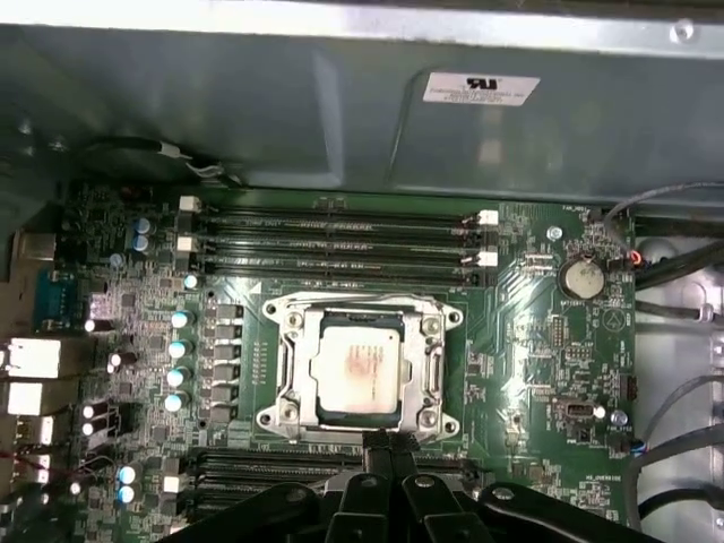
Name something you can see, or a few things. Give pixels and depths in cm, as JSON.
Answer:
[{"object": "cpu cover", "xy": [436, 360], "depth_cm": 22.4}]

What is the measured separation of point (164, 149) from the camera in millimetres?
191

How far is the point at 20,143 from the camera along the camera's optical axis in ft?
0.551

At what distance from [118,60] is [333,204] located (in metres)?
0.126

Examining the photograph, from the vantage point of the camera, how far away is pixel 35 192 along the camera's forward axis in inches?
7.08

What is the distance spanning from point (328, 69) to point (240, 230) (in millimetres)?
127

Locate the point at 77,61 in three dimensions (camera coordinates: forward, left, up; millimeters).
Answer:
(123, 79, 60)

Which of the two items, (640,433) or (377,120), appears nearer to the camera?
(377,120)

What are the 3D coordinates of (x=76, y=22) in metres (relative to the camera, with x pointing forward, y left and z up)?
(0.087, 0.056, 0.050)

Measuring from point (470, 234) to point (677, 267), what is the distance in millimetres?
119

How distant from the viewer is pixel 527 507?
0.329 ft

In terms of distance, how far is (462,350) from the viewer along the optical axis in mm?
231

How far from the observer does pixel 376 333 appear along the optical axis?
223 millimetres

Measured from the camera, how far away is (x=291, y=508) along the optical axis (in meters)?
0.099

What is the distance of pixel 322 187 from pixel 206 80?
0.106 m

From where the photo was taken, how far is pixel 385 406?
22.1cm

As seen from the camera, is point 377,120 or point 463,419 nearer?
point 377,120

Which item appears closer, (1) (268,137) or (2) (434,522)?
(2) (434,522)
